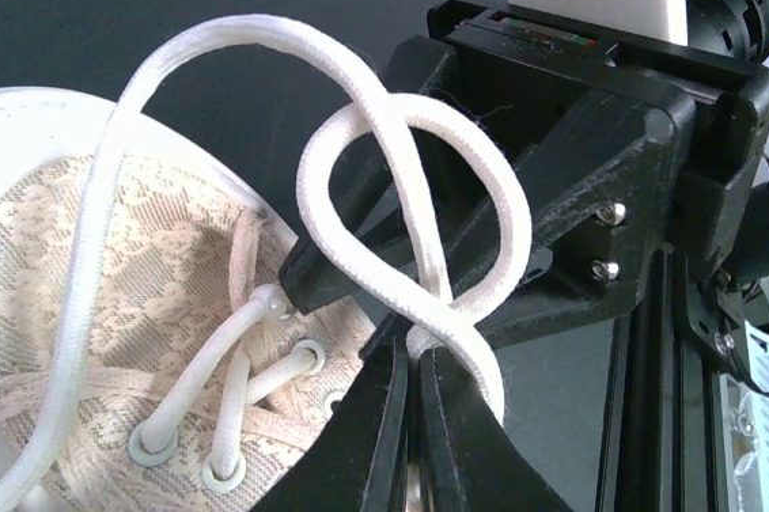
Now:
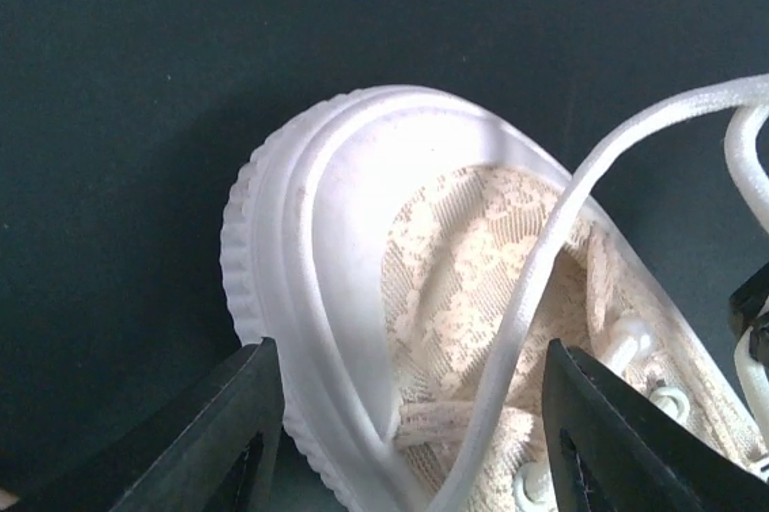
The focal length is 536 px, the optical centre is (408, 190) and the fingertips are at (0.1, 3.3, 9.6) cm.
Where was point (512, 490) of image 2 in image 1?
[126, 446]
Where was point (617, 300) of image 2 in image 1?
[263, 272]
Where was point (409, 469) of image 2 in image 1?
[6, 444]
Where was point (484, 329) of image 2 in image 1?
[132, 311]
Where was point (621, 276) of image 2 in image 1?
[270, 251]
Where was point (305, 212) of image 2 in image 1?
out of view
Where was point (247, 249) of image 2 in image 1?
out of view
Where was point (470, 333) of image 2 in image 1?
[115, 316]
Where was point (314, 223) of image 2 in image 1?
out of view
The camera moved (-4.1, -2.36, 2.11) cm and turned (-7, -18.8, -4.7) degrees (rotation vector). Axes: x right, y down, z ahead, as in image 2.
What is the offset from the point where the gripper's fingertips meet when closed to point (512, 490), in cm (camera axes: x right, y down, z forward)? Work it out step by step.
Same point in image 1: (126, 446)
Lens distortion: small
Corrected for the turn = (126, 446) rotated by (7, 18.8, 4.7) degrees = (317, 334)
Disparity in x = 317 − 512 = -195 px
Pixels from centre = 317 − 408 = -91 px
Depth = (focal length × move right − pixels from centre × move ahead) ÷ disparity = (536 × (-4.1) − (-91) × 2.11) ÷ (-195) = (-2197.6 − (-192.01)) ÷ (-195) = -2005.59 ÷ (-195) = 10.3 cm
Right of the camera = (x − centre x) × depth ÷ focal length = (512 − 408) × 10.3 ÷ 536 = 2.0 cm
Down from the camera = (y − centre y) × depth ÷ focal length = (490 − 190) × 10.3 ÷ 536 = 5.8 cm
Offset = (right, down, depth) − fingertips = (2.0, 5.8, 10.3) − (0.1, 3.3, 9.6) = (1.9, 2.5, 0.7) cm
Between the fingers? no
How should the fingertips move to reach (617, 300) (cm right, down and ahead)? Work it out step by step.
Same point in image 1: (263, 272)
Lens distortion: small
Corrected for the turn = (263, 272) rotated by (7, 18.8, 4.7) degrees = (440, 199)
Disparity in x = 440 − 617 = -177 px
Pixels from centre = 440 − 408 = 32 px
Depth = (focal length × move right − pixels from centre × move ahead) ÷ disparity = (536 × (-4.1) − 32 × 2.11) ÷ (-177) = (-2197.6 − 67.52) ÷ (-177) = -2265.12 ÷ (-177) = 12.8 cm
Right of the camera = (x − centre x) × depth ÷ focal length = (617 − 408) × 12.8 ÷ 536 = 5.0 cm
Down from the camera = (y − centre y) × depth ÷ focal length = (300 − 190) × 12.8 ÷ 536 = 2.6 cm
Offset = (right, down, depth) − fingertips = (5.0, 2.6, 12.8) − (0.1, 3.3, 9.6) = (4.9, -0.7, 3.2) cm
Between the fingers? no
